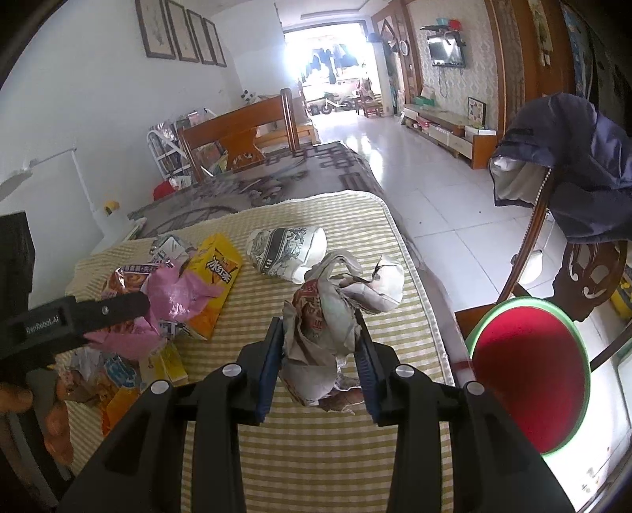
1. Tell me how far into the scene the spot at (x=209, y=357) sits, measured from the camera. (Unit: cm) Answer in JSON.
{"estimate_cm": 23.6}
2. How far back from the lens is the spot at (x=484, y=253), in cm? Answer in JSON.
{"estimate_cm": 118.2}
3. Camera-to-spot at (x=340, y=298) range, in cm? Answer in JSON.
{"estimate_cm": 11.6}
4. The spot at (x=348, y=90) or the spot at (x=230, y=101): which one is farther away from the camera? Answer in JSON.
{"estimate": "spot at (x=348, y=90)"}
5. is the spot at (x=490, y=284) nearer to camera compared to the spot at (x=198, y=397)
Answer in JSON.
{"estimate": false}
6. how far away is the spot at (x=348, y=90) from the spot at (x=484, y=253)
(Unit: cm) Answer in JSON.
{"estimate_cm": 460.7}
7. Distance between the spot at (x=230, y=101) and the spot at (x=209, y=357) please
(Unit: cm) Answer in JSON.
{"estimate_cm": 305.1}
